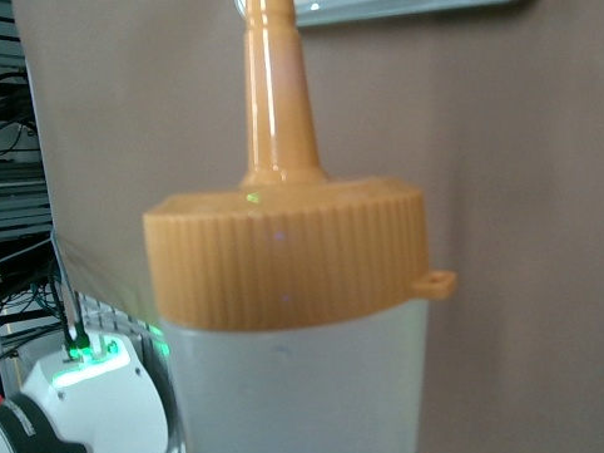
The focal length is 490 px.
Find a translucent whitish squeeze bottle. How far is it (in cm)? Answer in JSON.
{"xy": [295, 280], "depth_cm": 9.4}
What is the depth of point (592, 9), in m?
0.230
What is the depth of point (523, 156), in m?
0.264
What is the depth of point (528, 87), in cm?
25.5
